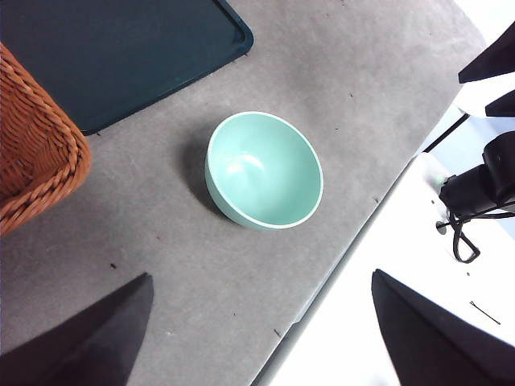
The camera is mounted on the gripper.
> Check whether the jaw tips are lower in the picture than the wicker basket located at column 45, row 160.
Yes.
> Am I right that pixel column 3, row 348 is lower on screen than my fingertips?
Yes.
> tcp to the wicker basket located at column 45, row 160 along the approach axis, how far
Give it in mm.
The wicker basket located at column 45, row 160: 159 millimetres.
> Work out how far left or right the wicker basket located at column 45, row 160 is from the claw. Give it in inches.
For the wicker basket located at column 45, row 160: 6.4 inches left.
